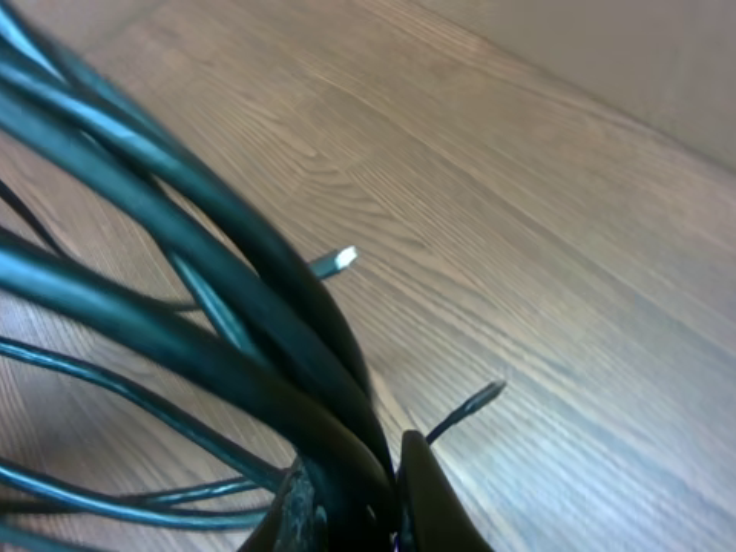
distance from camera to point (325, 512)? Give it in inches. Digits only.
2.7
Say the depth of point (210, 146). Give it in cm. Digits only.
63.1
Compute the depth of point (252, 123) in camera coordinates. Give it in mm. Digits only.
634
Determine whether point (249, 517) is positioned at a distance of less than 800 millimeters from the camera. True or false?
True.
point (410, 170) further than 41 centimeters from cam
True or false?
True.
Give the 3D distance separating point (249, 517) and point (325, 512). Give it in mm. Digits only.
396
